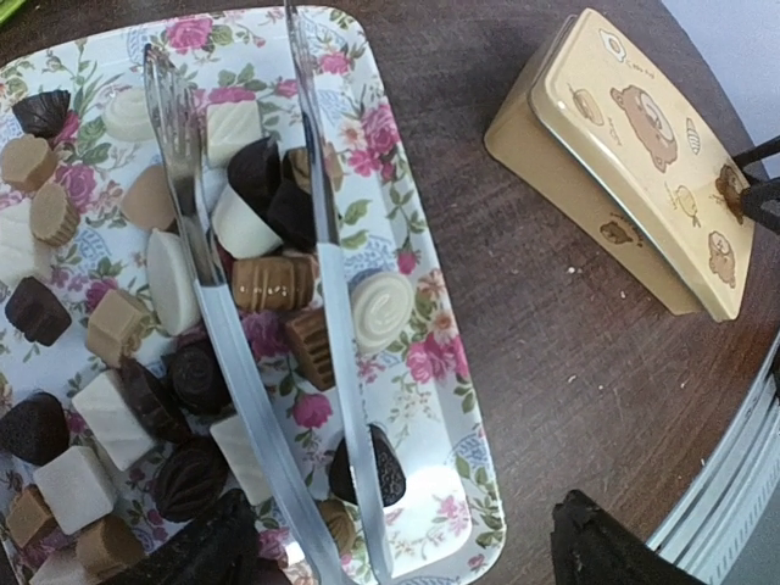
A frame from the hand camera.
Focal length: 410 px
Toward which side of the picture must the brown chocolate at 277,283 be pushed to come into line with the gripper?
right

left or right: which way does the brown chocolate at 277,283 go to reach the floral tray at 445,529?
right

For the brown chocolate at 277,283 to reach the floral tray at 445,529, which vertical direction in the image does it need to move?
down

